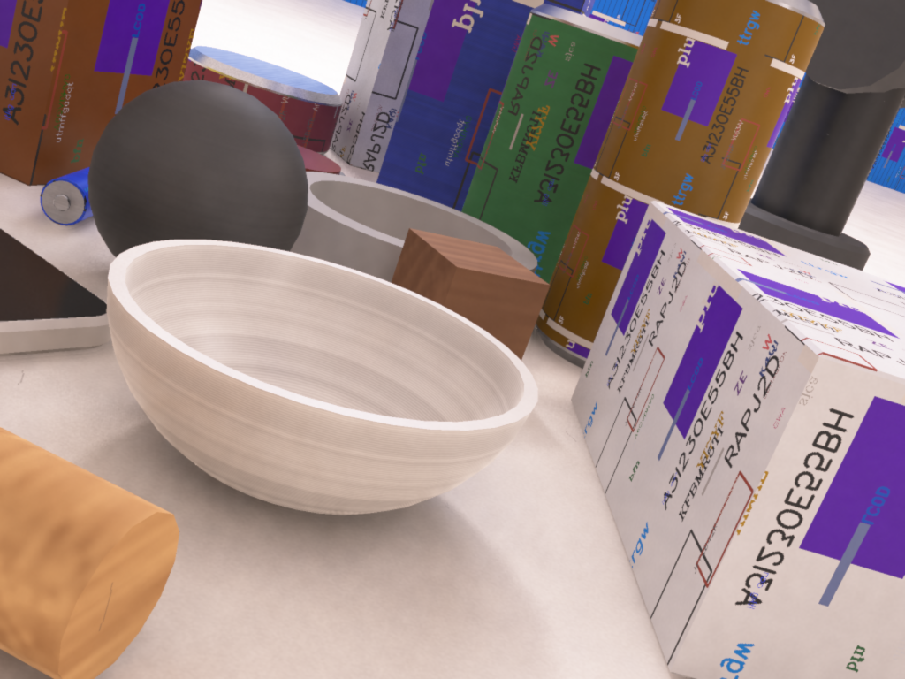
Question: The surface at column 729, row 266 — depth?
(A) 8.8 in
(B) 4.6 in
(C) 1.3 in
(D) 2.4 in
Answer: A

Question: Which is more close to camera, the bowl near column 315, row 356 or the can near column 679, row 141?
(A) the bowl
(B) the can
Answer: A

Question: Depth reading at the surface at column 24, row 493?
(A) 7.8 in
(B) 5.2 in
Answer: B

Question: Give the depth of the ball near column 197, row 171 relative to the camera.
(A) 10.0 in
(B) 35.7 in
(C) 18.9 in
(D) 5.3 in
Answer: A

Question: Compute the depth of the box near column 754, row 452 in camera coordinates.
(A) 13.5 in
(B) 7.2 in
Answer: B

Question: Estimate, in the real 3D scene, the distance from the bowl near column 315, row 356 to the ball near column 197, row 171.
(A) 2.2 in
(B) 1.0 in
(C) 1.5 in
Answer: A

